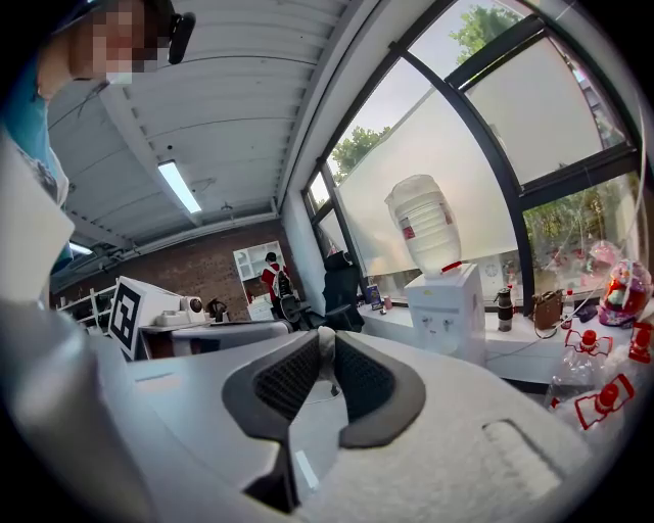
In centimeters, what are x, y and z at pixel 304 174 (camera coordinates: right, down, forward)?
(-39.6, -132.4, 230.5)

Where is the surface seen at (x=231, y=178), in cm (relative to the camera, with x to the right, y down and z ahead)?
(-152.2, -122.4, 204.0)

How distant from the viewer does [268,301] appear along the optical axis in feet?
8.66

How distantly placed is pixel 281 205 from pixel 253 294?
1972mm

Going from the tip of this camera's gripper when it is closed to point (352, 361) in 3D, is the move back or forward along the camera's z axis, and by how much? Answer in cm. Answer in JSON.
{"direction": "back", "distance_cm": 2.8}

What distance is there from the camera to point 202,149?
1.30 meters

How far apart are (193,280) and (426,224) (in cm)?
375.7

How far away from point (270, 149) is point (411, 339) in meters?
2.73

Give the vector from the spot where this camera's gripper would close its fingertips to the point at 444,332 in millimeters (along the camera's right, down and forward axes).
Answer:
(528, 292, 454)

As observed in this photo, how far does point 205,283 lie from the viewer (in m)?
2.62

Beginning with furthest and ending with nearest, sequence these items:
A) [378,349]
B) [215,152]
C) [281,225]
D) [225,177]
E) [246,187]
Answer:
1. [281,225]
2. [246,187]
3. [225,177]
4. [215,152]
5. [378,349]

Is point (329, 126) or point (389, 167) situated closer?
point (389, 167)

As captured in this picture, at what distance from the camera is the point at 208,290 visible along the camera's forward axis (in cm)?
263.2

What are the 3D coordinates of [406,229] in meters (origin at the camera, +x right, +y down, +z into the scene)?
(0.363, -0.126, 0.674)

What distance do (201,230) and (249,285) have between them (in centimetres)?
150.3

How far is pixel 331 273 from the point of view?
1.71m

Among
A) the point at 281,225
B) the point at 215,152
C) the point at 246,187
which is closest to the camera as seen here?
the point at 215,152

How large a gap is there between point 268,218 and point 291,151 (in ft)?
5.62

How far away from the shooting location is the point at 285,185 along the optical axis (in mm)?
2588

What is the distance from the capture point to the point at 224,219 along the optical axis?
2.93 metres

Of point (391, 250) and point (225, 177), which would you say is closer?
point (391, 250)

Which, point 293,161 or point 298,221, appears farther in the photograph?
point 298,221

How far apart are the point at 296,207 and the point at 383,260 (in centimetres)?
187.7

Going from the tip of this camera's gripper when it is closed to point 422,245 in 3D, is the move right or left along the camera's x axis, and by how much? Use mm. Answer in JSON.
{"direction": "right", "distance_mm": 418}

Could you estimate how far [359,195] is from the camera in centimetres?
167.6

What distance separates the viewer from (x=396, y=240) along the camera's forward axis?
1.42 m

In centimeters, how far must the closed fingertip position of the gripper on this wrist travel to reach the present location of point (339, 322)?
119.1
